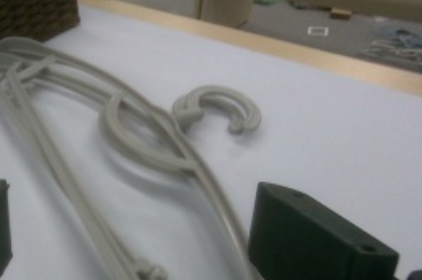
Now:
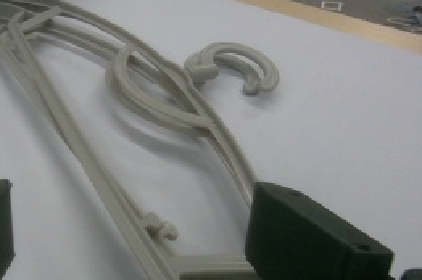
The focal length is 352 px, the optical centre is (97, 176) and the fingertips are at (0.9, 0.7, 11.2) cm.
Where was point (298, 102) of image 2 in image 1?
[281, 139]
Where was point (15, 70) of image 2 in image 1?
[12, 116]
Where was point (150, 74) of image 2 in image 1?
[140, 118]
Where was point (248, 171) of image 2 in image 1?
[232, 214]
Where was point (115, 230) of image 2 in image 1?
[107, 273]
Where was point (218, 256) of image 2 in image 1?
out of view
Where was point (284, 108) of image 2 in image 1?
[267, 146]
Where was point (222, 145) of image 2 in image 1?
[208, 187]
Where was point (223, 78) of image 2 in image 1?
[209, 118]
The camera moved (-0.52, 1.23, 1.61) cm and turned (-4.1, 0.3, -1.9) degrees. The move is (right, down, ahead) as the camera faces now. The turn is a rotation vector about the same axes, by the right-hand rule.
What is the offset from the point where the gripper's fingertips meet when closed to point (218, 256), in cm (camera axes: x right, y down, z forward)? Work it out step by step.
In image 1: out of view, so can't triangulate
Depth ~ 17.8 cm
Right of the camera = (x - centre x) * depth / focal length = (218 - 97) * 17.8 / 352 = 6.1 cm
Down from the camera = (y - centre y) * depth / focal length = (256 - 176) * 17.8 / 352 = 4.0 cm
Offset = (right, down, depth) - fingertips = (6.1, 4.0, 17.8) - (0.9, 0.7, 11.2) = (5.2, 3.3, 6.6) cm
Between the fingers? no
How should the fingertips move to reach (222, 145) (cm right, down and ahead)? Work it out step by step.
In image 1: (208, 187)
Lens distortion: small
With the camera's turn undone = (208, 187) rotated by (4.1, -0.3, 1.9) degrees = (206, 165)
Disparity in y = 165 - 145 = 20 px
Pixels from centre = 165 - 176 = -11 px
Depth = (focal length * move down - pixels from centre * move ahead) / disparity = (352 * 1.23 - (-11) * 1.61) / 20 = (432.96 - (-17.71)) / 20 = 450.67 / 20 = 22.5 cm
Right of the camera = (x - centre x) * depth / focal length = (222 - 97) * 22.5 / 352 = 8.0 cm
Down from the camera = (y - centre y) * depth / focal length = (145 - 176) * 22.5 / 352 = -2.0 cm
Offset = (right, down, depth) - fingertips = (8.0, -2.0, 22.5) - (0.9, 0.7, 11.2) = (7.1, -2.7, 11.3) cm
Between the fingers? no
